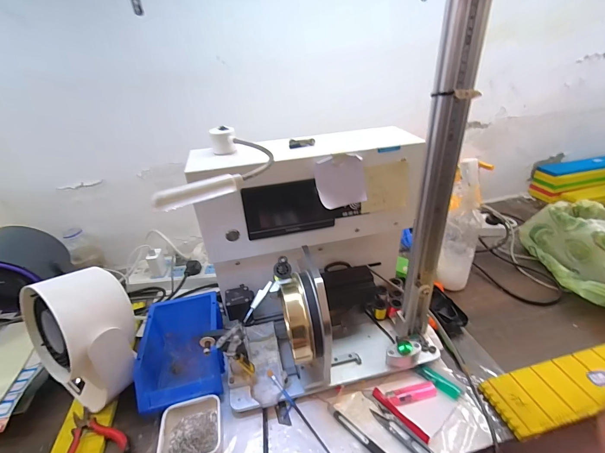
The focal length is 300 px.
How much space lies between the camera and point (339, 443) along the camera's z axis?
41.9 cm

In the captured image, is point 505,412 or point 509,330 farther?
point 509,330

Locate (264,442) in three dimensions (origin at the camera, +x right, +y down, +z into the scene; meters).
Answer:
(-0.054, 0.307, 0.427)

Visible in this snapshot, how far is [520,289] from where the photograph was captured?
638mm

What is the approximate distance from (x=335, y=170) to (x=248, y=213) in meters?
0.14

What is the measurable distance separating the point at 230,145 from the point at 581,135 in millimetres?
1148

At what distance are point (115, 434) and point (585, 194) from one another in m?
1.24

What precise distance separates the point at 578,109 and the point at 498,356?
0.87m

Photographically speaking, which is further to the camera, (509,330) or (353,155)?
(509,330)

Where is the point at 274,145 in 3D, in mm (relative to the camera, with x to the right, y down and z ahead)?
(-43, -124, 461)

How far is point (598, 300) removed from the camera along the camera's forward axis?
22.15 inches

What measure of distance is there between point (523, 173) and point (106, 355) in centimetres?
119.3

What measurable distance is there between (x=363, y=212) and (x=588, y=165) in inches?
40.26

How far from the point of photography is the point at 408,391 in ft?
1.54

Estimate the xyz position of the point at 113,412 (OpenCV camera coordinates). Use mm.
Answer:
(-303, 299, 483)

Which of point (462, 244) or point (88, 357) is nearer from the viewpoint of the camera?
point (88, 357)

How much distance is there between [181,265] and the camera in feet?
2.49

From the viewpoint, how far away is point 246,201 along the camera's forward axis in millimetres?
436

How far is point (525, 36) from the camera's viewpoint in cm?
80.0

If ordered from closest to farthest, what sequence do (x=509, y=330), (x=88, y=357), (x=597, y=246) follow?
1. (x=88, y=357)
2. (x=509, y=330)
3. (x=597, y=246)

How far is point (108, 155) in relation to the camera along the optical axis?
697 mm

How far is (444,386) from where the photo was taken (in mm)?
473

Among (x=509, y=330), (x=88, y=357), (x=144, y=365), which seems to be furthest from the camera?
(x=509, y=330)
